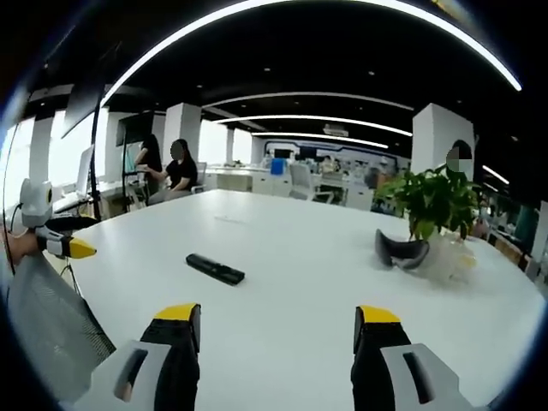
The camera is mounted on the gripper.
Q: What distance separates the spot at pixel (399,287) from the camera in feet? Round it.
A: 1 foot
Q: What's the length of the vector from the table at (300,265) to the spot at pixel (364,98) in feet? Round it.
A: 12 feet
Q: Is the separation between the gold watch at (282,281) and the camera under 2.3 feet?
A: no gold watch visible
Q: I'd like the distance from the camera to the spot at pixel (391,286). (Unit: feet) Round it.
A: 1 foot
